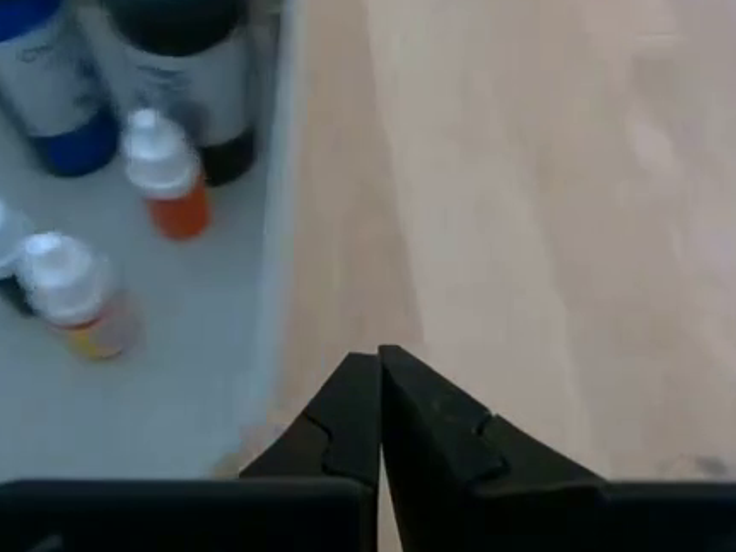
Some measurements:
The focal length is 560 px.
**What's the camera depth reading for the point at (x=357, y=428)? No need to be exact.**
71 mm.

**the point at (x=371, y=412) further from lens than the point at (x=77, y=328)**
Nope.

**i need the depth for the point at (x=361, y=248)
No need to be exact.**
187 mm.

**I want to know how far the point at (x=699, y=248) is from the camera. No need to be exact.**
203 mm.

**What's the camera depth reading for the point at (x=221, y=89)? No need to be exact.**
143 mm.

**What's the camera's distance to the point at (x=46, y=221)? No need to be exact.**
173 mm.

